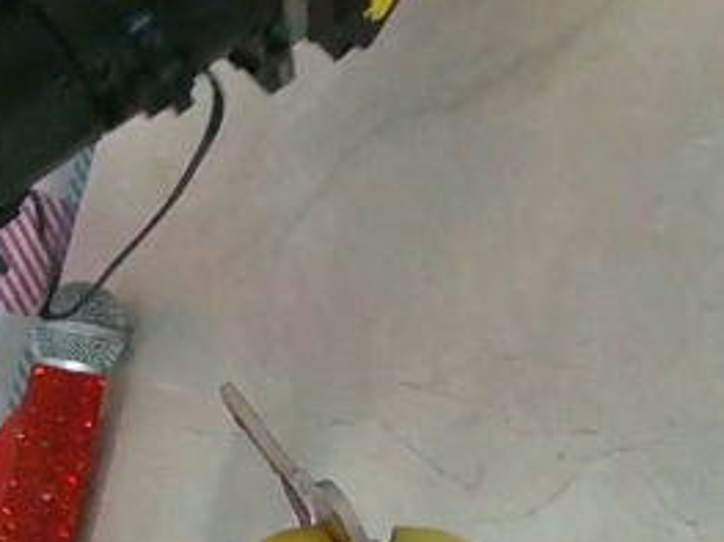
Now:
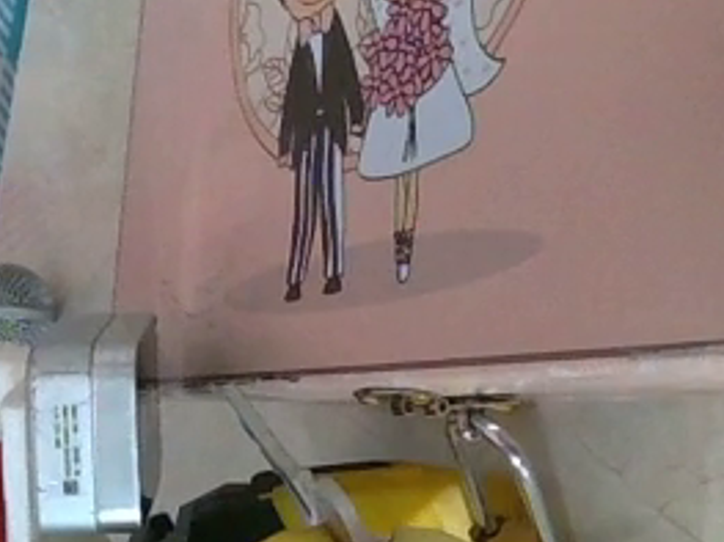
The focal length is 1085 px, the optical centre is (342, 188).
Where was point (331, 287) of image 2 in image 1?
moved
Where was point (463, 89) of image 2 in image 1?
moved
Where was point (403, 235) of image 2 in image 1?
moved
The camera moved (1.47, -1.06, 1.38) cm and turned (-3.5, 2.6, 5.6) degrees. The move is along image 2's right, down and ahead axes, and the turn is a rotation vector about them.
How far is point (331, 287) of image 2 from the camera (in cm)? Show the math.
Same point in image 1: it moved, so can't triangulate
Estimated depth: about 22.5 cm
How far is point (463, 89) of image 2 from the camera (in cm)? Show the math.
Same point in image 1: it moved, so can't triangulate
Estimated depth: about 20.3 cm
